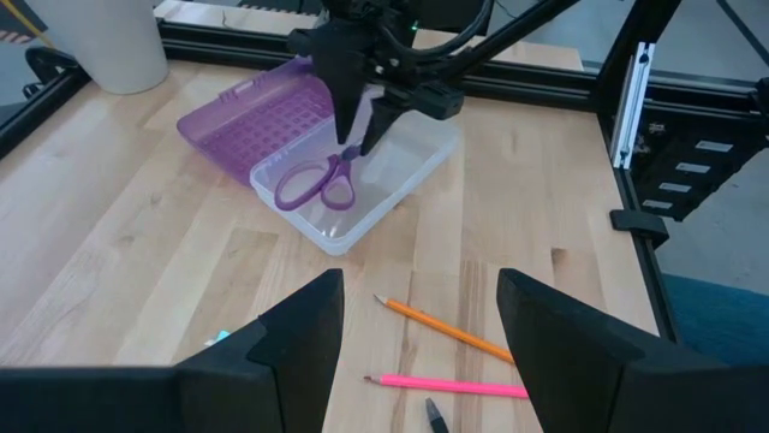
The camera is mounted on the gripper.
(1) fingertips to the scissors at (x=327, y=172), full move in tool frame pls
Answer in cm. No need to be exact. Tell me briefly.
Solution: Shift 8 cm left, 4 cm down and 34 cm forward.
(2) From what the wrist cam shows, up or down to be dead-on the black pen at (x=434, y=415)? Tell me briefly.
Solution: I'd say down.
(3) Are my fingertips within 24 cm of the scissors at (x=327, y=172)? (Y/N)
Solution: N
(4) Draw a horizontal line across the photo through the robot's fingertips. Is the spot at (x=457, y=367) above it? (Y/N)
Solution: N.
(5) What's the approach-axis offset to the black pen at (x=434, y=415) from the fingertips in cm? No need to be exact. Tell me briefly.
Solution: Approximately 13 cm.
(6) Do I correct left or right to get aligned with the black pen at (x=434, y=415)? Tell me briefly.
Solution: The black pen at (x=434, y=415)? right.
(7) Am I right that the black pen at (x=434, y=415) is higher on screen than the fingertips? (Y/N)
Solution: N.
